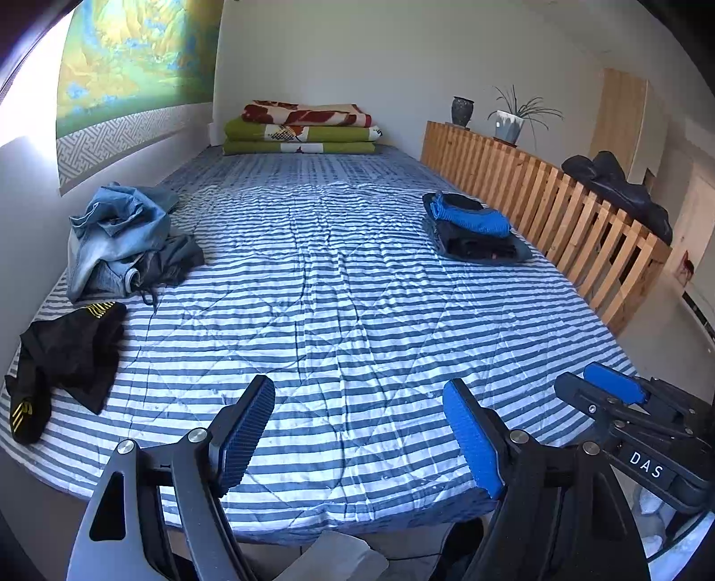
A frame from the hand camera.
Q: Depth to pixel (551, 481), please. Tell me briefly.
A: Roughly 5.9 cm from the viewpoint.
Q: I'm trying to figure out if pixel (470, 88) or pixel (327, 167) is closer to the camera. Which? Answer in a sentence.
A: Pixel (327, 167) is nearer the lens.
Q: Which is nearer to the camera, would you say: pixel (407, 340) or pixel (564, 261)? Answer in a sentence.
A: Pixel (407, 340) is nearer.
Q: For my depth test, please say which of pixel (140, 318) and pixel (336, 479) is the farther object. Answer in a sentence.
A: That's pixel (140, 318).
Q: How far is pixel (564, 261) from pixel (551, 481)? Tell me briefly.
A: approx 81.4 cm
